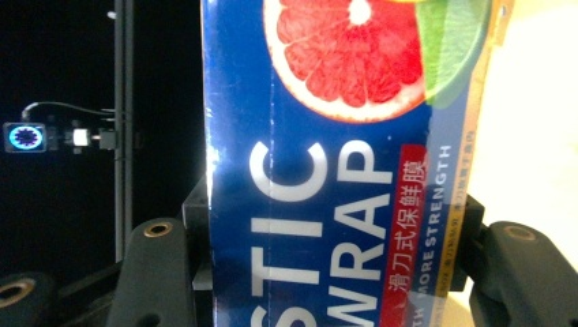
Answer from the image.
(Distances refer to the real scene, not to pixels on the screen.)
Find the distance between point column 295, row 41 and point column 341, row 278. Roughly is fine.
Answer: Looks like 2 inches.
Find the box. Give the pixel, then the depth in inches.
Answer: column 341, row 169, 3 inches
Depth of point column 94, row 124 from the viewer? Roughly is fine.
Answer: 30 inches, roughly.
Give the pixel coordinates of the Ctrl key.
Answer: I don't see the Ctrl key anywhere in the frame.
